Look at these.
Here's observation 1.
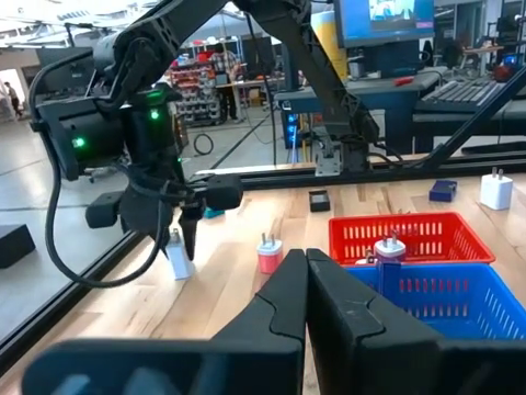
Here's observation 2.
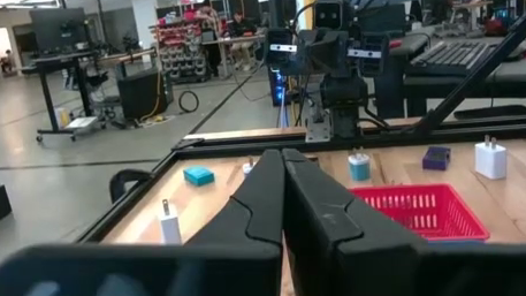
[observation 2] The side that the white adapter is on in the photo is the right.
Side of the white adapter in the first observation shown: right.
